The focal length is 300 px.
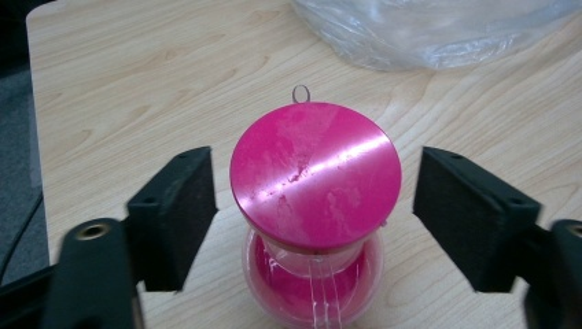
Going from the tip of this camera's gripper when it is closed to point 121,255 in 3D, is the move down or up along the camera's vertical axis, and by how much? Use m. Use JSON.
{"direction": "down", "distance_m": 0.017}

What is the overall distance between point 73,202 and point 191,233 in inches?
6.89

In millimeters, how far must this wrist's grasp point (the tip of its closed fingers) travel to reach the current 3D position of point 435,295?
112

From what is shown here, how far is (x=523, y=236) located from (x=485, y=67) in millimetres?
241

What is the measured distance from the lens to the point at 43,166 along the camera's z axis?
0.745ft

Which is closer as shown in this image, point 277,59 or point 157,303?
point 157,303

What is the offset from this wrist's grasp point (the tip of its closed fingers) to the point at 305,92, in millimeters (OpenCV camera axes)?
(2, -63, 142)

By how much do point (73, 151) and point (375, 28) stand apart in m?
0.287

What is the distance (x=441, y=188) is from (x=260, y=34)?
0.264m

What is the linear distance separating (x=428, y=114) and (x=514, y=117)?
0.063m

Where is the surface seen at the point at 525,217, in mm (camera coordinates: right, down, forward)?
(54, 12, 68)

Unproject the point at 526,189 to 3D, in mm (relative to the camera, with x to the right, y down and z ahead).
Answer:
(154, 16, 193)

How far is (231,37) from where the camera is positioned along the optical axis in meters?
0.302

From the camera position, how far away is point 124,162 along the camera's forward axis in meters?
0.224

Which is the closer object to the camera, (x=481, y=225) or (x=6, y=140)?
(x=481, y=225)

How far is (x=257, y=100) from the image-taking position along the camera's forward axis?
0.824 feet

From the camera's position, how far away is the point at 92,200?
0.682ft

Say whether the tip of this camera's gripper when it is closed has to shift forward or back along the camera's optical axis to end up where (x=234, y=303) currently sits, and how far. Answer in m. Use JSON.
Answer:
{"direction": "forward", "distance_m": 0.056}

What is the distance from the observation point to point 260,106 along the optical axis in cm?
24.8

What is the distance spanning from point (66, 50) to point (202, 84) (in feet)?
0.545

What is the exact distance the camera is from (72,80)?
0.279m

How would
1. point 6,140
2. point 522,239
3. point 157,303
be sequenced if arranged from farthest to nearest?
1. point 6,140
2. point 157,303
3. point 522,239

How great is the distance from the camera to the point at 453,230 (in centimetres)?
8.6

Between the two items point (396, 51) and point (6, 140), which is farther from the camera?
point (6, 140)

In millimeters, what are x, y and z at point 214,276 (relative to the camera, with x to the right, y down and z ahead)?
(-45, 66, 176)

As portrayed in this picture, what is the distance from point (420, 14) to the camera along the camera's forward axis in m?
0.300

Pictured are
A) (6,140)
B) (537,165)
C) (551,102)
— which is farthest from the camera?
(6,140)
